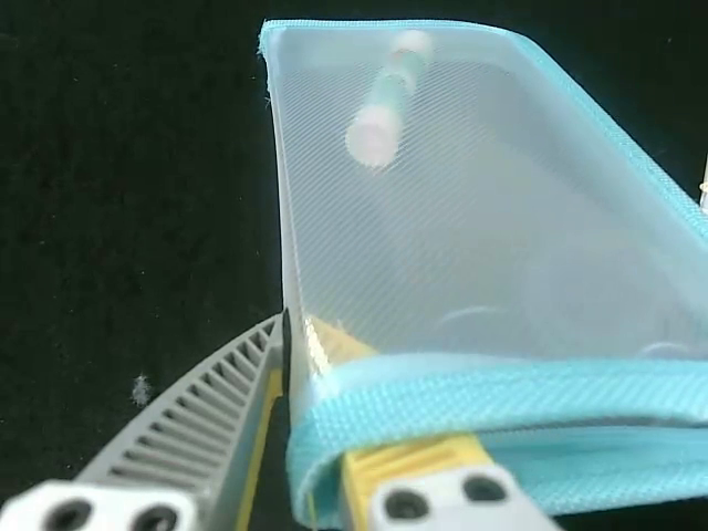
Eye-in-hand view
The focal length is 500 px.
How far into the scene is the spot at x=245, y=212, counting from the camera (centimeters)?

23.6 cm

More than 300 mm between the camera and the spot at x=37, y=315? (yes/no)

No

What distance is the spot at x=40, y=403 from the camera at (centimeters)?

21.9 cm

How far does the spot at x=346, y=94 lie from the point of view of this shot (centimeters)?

22.5 cm

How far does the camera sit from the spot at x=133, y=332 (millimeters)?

225 mm

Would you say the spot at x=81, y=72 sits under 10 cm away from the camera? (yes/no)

No

